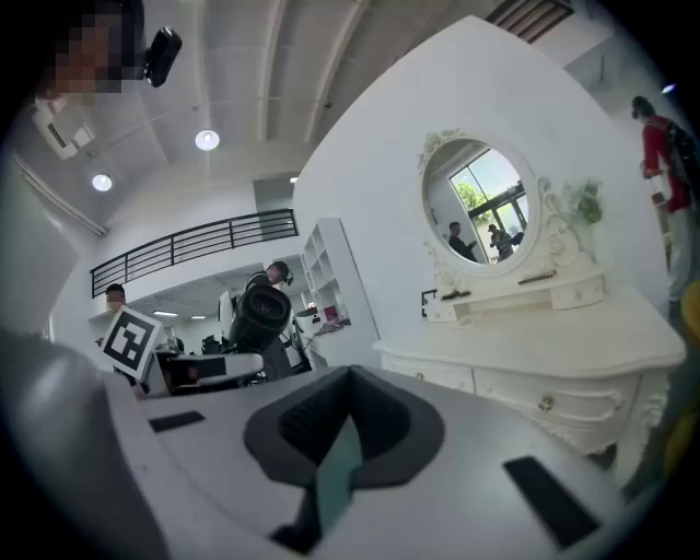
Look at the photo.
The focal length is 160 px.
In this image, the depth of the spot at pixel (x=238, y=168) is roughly 3.65 m.
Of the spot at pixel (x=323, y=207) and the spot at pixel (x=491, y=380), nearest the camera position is the spot at pixel (x=491, y=380).
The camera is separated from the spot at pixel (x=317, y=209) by 2.30 m.
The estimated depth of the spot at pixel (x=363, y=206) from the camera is 1.32 m.
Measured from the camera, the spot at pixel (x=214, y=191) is 3.39 m away.
